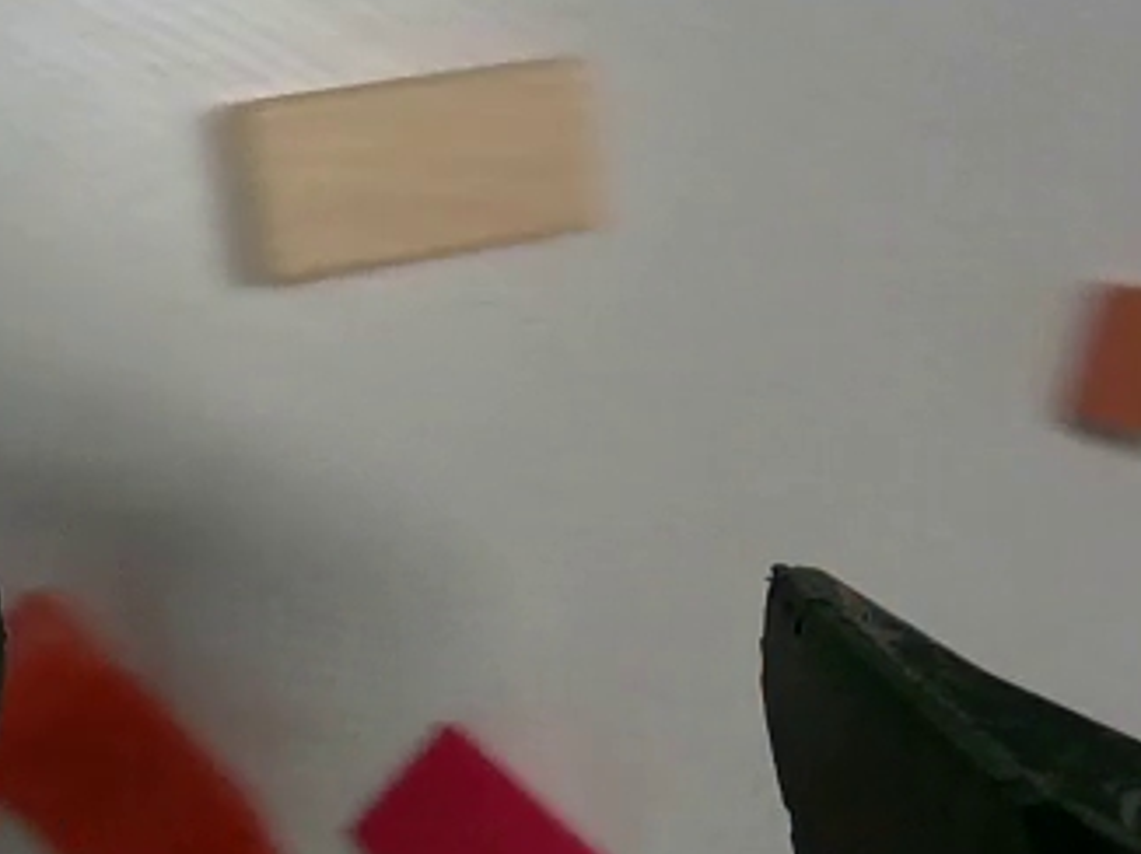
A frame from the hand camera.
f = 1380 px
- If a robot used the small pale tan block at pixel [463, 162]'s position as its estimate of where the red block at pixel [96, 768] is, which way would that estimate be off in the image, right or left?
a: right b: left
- a
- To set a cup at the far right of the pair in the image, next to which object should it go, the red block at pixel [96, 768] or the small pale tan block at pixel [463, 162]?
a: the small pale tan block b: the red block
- a
